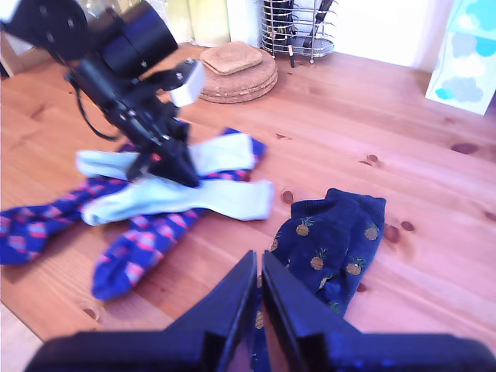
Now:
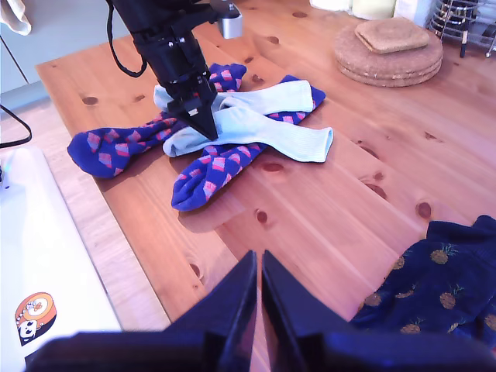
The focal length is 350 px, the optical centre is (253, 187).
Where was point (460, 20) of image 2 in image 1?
[283, 37]
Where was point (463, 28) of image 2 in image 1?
[287, 43]
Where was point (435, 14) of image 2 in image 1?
[263, 35]
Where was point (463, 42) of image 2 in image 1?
[291, 54]
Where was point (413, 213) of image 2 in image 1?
[280, 202]
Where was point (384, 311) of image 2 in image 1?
hidden
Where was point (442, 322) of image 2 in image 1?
[314, 280]
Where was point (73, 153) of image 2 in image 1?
out of view
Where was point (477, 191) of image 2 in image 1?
[323, 171]
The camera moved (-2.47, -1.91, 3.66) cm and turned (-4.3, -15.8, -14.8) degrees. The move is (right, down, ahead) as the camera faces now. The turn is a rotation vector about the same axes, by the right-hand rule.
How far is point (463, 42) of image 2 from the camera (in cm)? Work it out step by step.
Same point in image 1: (291, 54)
Lens distortion: small
With the camera's turn undone = (291, 54) rotated by (4.3, 15.8, 14.8) degrees = (438, 39)
Shift in x = 438 - 463 = -25 px
Pixels from centre = 438 - 253 = 185 px
Depth = (focal length · move right - pixels from centre · move ahead) / shift = (350 · (-2.47) - 185 · 3.66) / (-25) = (-864.5 - 677.1) / (-25) = -1541.6 / (-25) = 61.7 cm
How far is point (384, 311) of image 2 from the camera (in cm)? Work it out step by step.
Same point in image 1: hidden, so can't triangulate
Estimated depth ≈ 30.5 cm
